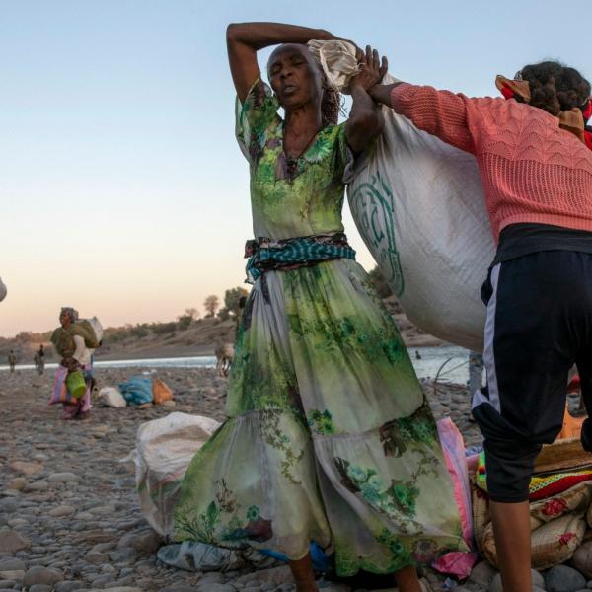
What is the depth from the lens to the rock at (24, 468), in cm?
641.8
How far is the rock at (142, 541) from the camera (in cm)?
362.9
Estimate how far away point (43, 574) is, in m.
3.197
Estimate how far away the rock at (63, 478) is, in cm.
589.5
